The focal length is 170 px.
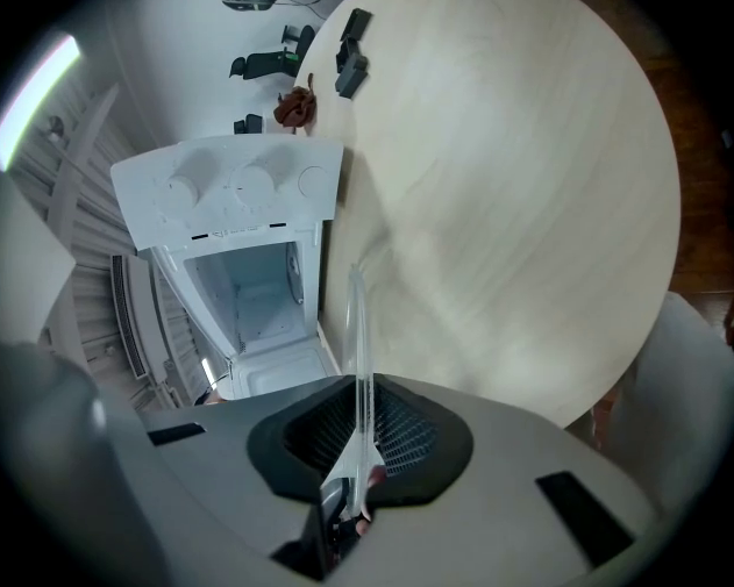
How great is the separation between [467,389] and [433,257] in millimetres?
110

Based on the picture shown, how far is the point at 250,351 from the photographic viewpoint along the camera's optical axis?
0.369m

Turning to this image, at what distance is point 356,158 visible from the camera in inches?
6.83

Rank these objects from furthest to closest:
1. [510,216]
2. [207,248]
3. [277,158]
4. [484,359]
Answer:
[207,248], [277,158], [484,359], [510,216]

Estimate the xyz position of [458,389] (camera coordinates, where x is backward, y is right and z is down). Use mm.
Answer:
(-128, 78, 82)

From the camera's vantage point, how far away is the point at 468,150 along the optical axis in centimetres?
8.0

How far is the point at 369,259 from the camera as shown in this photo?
7.89 inches

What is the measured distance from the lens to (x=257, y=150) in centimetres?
11.7

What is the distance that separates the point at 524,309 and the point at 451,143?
0.112 metres

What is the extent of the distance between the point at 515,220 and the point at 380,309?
15.6 cm

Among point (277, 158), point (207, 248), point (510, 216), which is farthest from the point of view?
point (207, 248)

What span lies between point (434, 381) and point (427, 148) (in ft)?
0.645

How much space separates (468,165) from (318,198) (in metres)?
0.162

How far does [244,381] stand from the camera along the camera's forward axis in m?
0.325

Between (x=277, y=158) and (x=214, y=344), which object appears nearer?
(x=277, y=158)

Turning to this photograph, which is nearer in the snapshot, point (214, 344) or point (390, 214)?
point (390, 214)

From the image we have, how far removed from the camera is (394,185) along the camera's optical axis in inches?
5.49

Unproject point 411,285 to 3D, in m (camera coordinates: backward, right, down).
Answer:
(-0.153, 0.039, -0.007)

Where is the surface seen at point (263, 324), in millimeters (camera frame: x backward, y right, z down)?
(-445, -291, 90)

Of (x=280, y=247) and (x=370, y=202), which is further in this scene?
(x=280, y=247)

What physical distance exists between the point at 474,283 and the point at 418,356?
0.093m

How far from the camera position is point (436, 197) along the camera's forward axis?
0.359ft

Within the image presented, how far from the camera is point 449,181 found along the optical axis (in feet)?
0.320
